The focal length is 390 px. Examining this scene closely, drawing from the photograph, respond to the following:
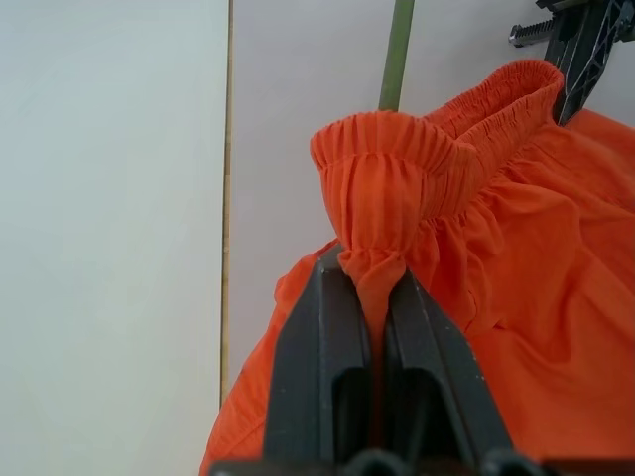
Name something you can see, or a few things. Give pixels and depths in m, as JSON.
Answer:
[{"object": "elastic waistband", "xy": [396, 155], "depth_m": 0.073}]

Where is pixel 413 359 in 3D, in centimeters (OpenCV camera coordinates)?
(1.5, 1.9, 6.2)

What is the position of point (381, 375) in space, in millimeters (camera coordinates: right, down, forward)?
(11, 24, 68)

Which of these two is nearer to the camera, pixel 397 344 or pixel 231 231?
pixel 397 344

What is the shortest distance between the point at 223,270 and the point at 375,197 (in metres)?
0.267

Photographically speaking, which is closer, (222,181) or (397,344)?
(397,344)

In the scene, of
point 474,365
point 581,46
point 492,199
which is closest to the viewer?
point 474,365

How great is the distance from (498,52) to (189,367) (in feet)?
1.118

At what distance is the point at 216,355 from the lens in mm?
304

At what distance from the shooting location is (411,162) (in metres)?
0.073

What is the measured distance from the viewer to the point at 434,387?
0.060m

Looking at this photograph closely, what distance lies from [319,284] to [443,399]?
0.028 metres

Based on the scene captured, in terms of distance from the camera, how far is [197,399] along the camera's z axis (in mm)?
302

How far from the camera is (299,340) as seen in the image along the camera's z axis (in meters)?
0.065

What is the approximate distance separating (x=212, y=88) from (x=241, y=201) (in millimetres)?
135

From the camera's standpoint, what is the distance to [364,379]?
0.204ft

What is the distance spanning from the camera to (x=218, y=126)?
0.375 m

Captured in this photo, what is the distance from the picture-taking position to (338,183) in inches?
2.90
